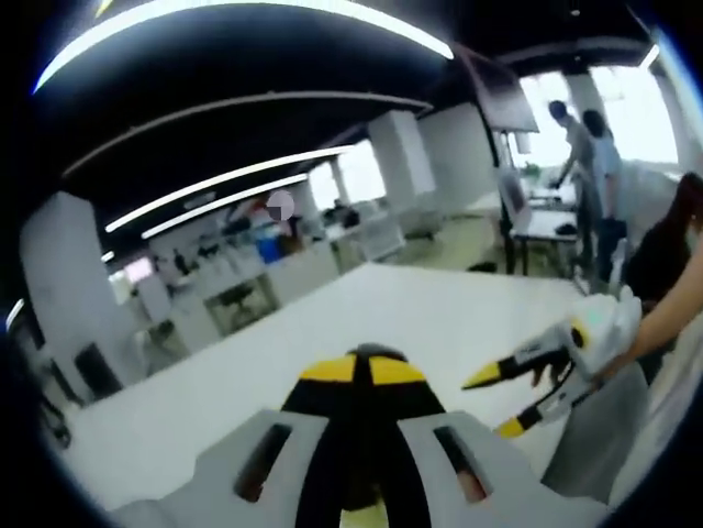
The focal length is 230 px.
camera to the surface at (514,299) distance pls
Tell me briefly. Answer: The surface at (514,299) sits about 0.61m away.
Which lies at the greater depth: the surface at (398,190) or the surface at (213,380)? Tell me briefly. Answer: It would be the surface at (398,190).
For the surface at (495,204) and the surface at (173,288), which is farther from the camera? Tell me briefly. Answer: The surface at (173,288) is more distant.
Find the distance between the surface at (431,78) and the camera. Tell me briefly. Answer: Roughly 3.15m.
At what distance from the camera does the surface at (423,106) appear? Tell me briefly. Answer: It's roughly 3.96m from the lens.
